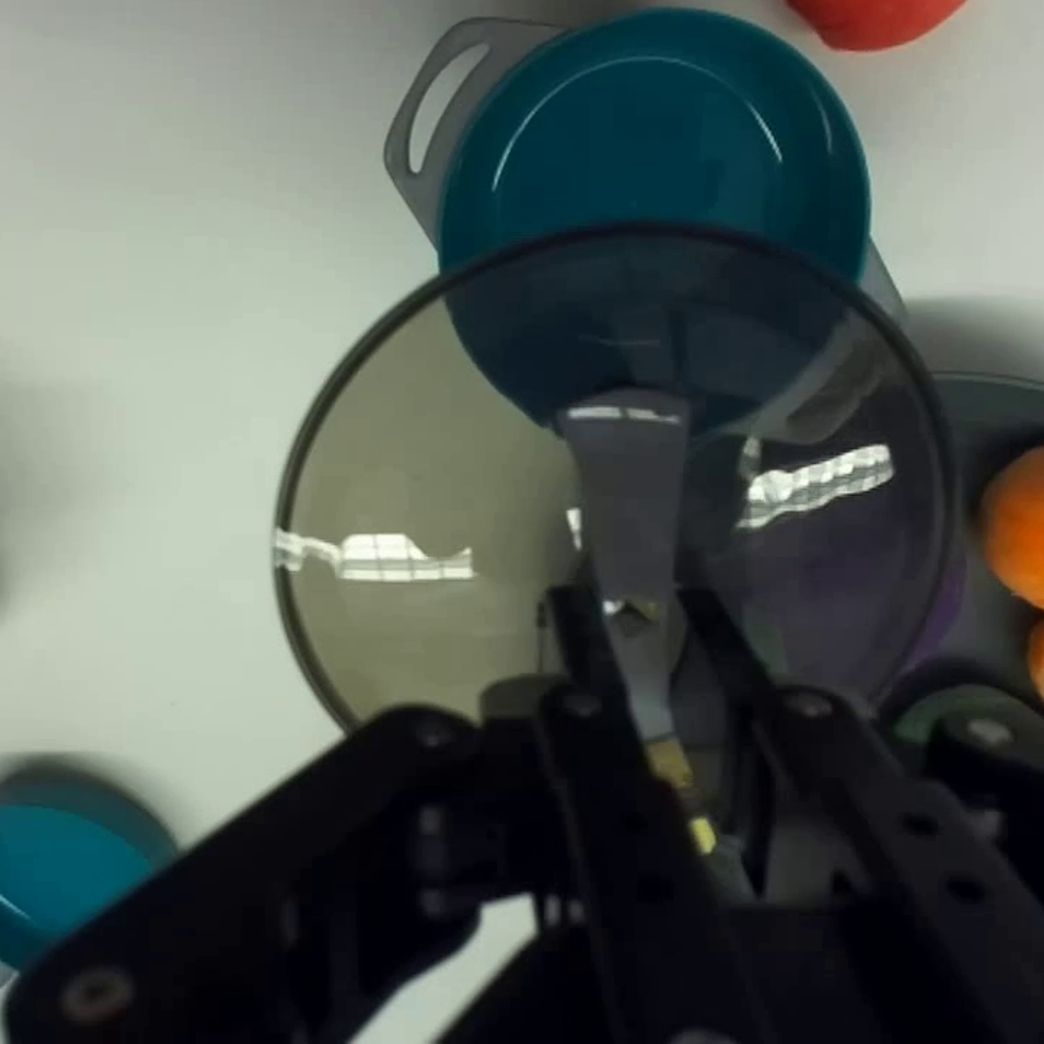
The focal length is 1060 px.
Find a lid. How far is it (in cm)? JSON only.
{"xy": [431, 524], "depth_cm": 18.6}
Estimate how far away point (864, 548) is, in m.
0.182
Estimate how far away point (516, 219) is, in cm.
34.6
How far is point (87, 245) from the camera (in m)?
0.390
